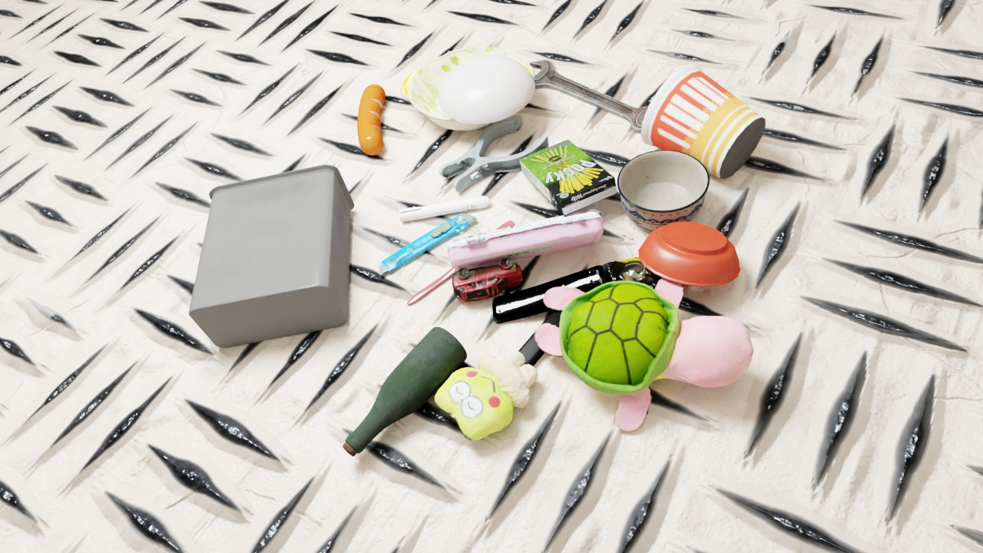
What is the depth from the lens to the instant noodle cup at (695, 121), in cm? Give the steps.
Edge pixels: (653, 95), (751, 154)
Actual size across the line of sight ≈ 15.5 cm
Apparent size = √((751 − 653)² + (154 − 95)²) = 114 px
Focal length ≈ 700 px
Distance from the camera = focal length × actual size / apparent size = 700 × 15.5 / 114 = 95.2 cm
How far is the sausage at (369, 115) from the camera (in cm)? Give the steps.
Edge pixels: (372, 84), (369, 155)
Actual size across the line of sight ≈ 11.8 cm
Apparent size = √((372 − 369)² + (155 − 84)²) = 71 px
Distance from the camera = focal length × actual size / apparent size = 700 × 11.8 / 71 = 116.3 cm
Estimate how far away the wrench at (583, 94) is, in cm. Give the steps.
Edge pixels: (529, 63), (645, 114)
Actual size across the line of sight ≈ 20.2 cm
Apparent size = √((645 − 529)² + (114 − 63)²) = 127 px
Distance from the camera = focal length × actual size / apparent size = 700 × 20.2 / 127 = 111.3 cm
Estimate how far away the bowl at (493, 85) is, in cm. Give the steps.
Edge pixels: (438, 88), (535, 88)
Actual size across the line of sight ≈ 14.6 cm
Apparent size = 535 − 438 = 97 px
Distance from the camera = focal length × actual size / apparent size = 700 × 14.6 / 97 = 105.4 cm
